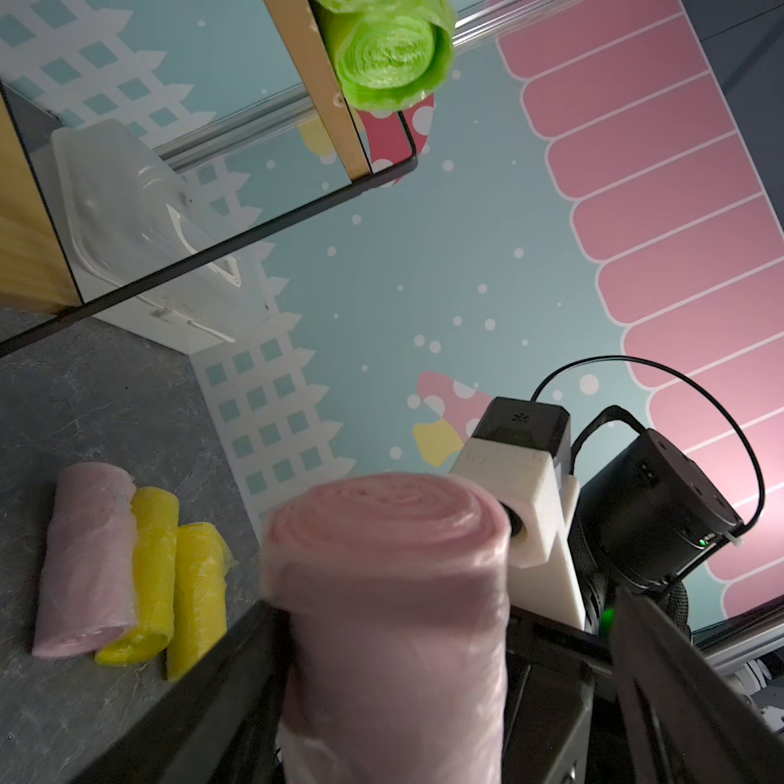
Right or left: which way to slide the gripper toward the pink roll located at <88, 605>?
left
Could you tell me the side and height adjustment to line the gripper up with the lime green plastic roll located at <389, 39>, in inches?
left by 0.8; up by 4.8
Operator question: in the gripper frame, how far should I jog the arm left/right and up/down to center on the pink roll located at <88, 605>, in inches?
left by 9.9; down by 7.3
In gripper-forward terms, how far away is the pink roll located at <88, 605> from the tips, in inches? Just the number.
5.7
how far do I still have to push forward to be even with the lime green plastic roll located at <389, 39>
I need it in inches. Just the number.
5.7
